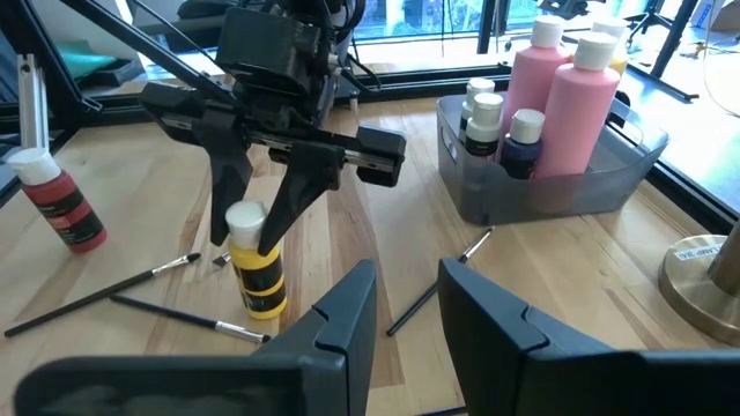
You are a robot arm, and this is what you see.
- remaining TCP advance to the grey rectangular tray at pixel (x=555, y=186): 9.1 inches.
- forward reach from fingertips to the red bottle: 8.0 inches.
- the white cap camera depth: 9.5 inches.
- sideways alignment to the grey rectangular tray: Right by 6.0 inches.
